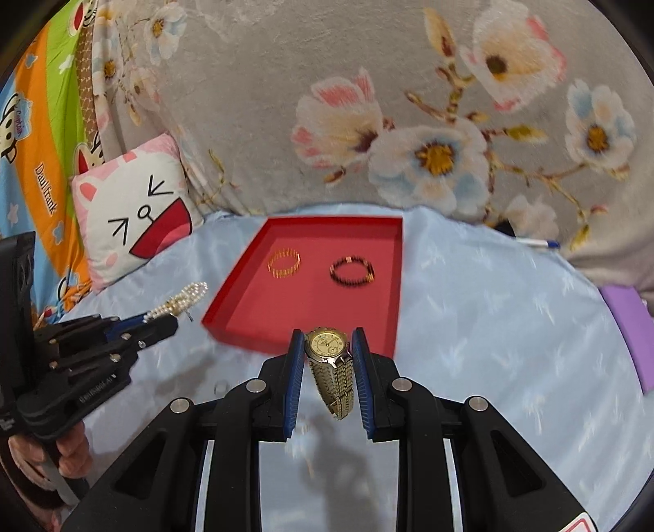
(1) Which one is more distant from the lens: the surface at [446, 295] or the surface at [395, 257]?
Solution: The surface at [395, 257].
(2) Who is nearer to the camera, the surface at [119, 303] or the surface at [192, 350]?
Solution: The surface at [192, 350].
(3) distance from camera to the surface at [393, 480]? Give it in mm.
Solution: Around 173 millimeters.
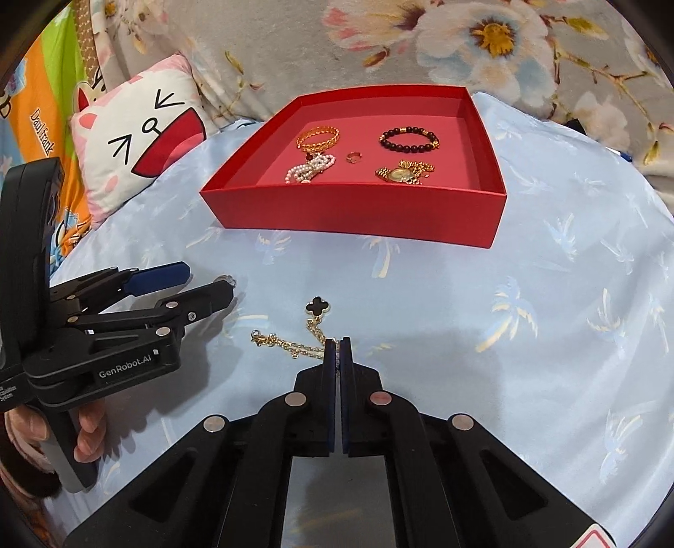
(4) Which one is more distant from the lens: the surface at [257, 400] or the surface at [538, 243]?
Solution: The surface at [538, 243].
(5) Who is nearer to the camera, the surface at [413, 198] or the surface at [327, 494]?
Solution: The surface at [327, 494].
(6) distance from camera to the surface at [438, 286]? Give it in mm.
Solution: Around 154 millimeters.
